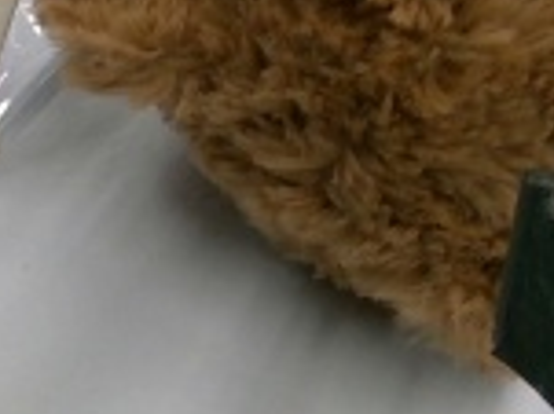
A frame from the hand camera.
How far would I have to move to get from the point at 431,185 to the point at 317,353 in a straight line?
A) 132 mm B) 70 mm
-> B
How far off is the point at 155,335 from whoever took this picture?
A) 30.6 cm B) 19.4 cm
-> B
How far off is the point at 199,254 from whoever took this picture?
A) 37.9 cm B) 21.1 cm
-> B
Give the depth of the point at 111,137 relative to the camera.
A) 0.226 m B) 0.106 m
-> A
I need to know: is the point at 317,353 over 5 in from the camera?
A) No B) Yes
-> B
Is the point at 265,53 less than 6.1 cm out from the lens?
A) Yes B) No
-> B
